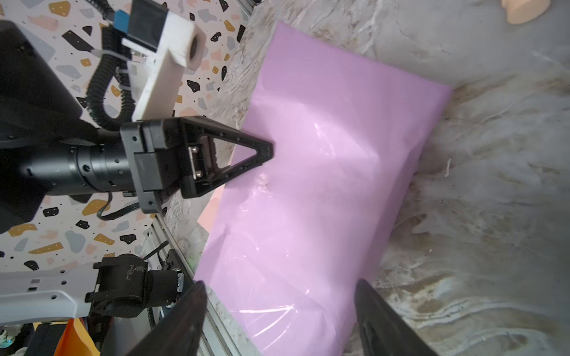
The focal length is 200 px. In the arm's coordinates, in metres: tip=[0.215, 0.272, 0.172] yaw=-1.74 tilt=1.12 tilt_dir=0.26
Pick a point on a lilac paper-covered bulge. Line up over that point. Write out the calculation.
Lilac paper-covered bulge: at (347, 115)
Spot straight below the gripper: (380, 289)
Gap right in the picture ≈ 0.035 m (measured in the arm's xy plane; from this camera angle, the point appears left of the landing spot)
Gap up in the picture ≈ 0.112 m
Picture right, in the arm's axes = (cos(yaw), sin(yaw)) = (cos(-1.74), sin(-1.74)) = (-0.168, -0.986)
Picture up, in the arm's axes = (-sin(yaw), cos(yaw)) = (0.986, -0.168)
Move = gap right × picture right + gap up × picture up = 0.035 × (-0.168, -0.986) + 0.112 × (0.986, -0.168) = (0.105, -0.053) m
New position = tip + move = (0.215, 0.272) + (0.105, -0.053) = (0.320, 0.219) m
Length of the move = √(0.105² + (-0.053)²) = 0.118 m
Lined up already (within 0.02 m)? 0.118 ≥ 0.02, so no
